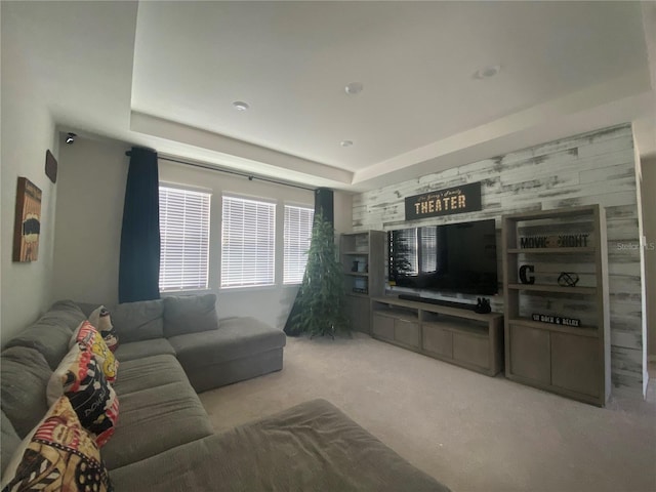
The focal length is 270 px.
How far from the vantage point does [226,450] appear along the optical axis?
1.12 m

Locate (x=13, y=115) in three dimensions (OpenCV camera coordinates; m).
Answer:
(-1.81, -0.75, 1.54)

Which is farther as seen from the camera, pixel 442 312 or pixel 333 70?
pixel 442 312

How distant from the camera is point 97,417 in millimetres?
1258

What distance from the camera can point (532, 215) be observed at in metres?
2.68

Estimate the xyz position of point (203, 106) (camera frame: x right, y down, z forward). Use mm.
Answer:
(-1177, -1322, 2533)

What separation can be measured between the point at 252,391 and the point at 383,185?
11.8 feet

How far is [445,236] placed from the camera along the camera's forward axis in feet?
11.8

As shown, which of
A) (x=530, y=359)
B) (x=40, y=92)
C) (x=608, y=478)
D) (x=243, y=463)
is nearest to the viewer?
(x=243, y=463)

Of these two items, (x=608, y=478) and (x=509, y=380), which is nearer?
(x=608, y=478)

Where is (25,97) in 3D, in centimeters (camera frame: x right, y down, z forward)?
(-193, -94, 171)

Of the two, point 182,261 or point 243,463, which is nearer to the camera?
point 243,463

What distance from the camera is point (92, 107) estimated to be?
7.47 feet

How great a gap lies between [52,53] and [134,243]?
1.92 metres

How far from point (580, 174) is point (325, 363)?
3.39 meters

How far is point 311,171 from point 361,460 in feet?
11.7

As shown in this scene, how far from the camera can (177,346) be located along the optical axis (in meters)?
2.51

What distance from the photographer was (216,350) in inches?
102

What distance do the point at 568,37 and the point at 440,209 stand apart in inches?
89.3

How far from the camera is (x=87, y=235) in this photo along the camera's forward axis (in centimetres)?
297

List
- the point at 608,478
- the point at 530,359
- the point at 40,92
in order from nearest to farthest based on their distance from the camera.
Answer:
the point at 608,478 → the point at 40,92 → the point at 530,359

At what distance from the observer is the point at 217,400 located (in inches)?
94.6

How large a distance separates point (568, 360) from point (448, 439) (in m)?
1.45
